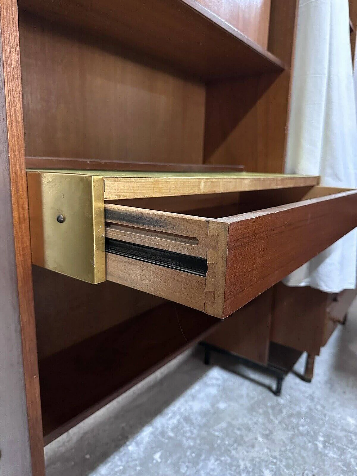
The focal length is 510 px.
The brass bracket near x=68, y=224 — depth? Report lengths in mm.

709 millimetres.

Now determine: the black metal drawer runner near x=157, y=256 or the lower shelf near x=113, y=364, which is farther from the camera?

The lower shelf.

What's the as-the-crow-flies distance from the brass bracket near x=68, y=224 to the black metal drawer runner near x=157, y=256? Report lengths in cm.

14.6 centimetres.

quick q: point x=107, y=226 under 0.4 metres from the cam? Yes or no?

No.

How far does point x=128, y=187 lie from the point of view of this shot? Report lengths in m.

0.723 metres.

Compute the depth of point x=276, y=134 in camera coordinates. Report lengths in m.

1.404 metres.

